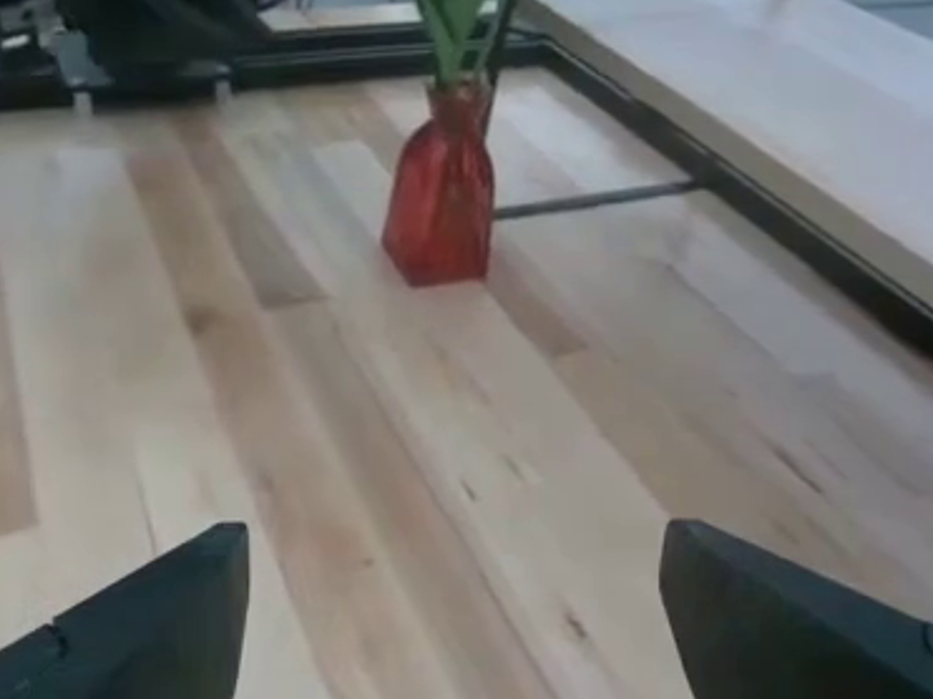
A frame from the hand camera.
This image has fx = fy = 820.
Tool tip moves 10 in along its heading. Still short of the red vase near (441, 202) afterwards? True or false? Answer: true
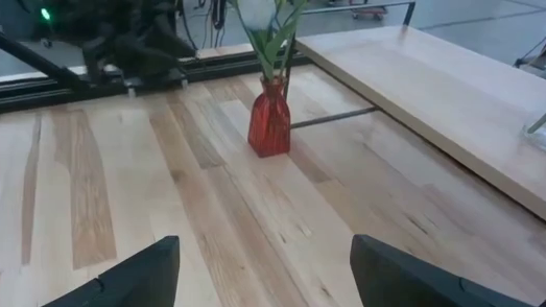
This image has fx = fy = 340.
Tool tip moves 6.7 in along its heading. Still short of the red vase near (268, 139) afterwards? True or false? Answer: true
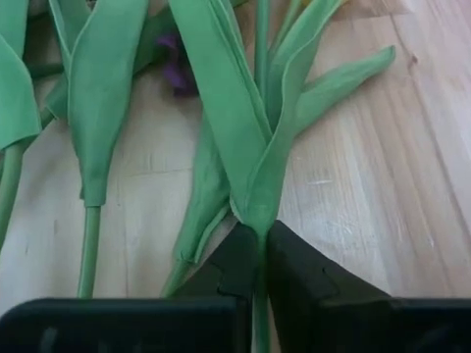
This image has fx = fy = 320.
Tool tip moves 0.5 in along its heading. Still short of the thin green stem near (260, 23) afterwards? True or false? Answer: true
